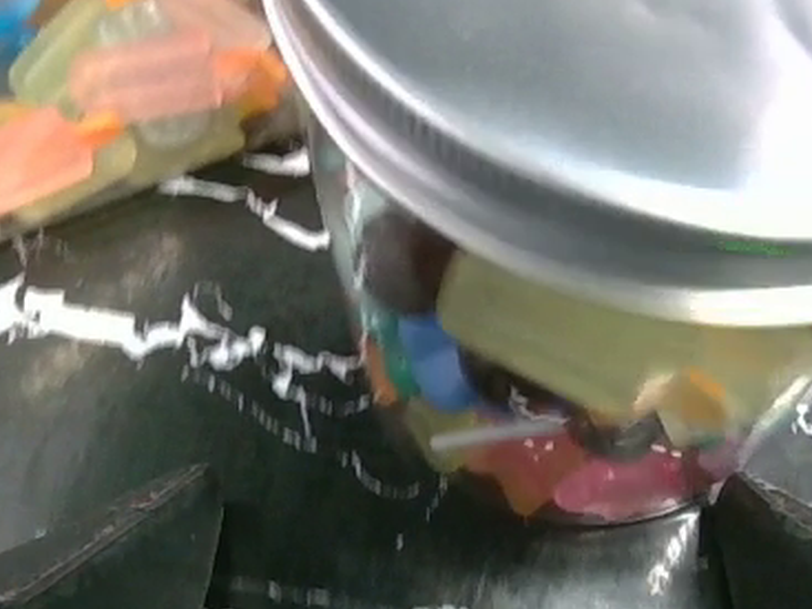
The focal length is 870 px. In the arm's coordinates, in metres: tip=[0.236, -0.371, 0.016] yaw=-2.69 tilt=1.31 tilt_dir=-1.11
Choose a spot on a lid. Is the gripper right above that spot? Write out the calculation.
Lid: pixel (638, 49)
Spot straight below the gripper: (469, 503)
Offset right in the picture ≈ 0.015 m
Offset up in the picture ≈ 0.003 m
Picture right, in the arm's axes = (cos(yaw), sin(yaw)) = (cos(-2.69), sin(-2.69)) = (-0.900, -0.436)
Picture up, in the arm's axes = (-sin(yaw), cos(yaw)) = (0.436, -0.900)
Move = offset right × picture right + offset up × picture up = 0.015 × (-0.900, -0.436) + 0.003 × (0.436, -0.900) = (-0.012, -0.009) m
New position = tip + move = (0.236, -0.371) + (-0.012, -0.009) = (0.224, -0.380) m
Length of the move = √((-0.012)² + (-0.009)²) = 0.015 m
Lined up (within 0.02 m)? 0.015 < 0.02, so yes
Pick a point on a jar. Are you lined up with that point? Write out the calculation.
Jar: pixel (638, 171)
Spot straight below the gripper: (469, 503)
Offset right in the picture ≈ 0.014 m
Offset up in the picture ≈ -0.007 m, ignoring height (the point only appears above the landing spot because of the viewpoint)
Picture right, in the arm's axes = (cos(yaw), sin(yaw)) = (cos(-2.69), sin(-2.69)) = (-0.900, -0.436)
Picture up, in the arm's axes = (-sin(yaw), cos(yaw)) = (0.436, -0.900)
Move = offset right × picture right + offset up × picture up = 0.014 × (-0.900, -0.436) + (-0.007) × (0.436, -0.900) = (-0.016, 0.000) m
New position = tip + move = (0.236, -0.371) + (-0.016, 0.000) = (0.220, -0.371) m
Length of the move = √((-0.016)² + 0.000²) = 0.016 m
Lined up (within 0.02 m)? 0.016 < 0.02, so yes
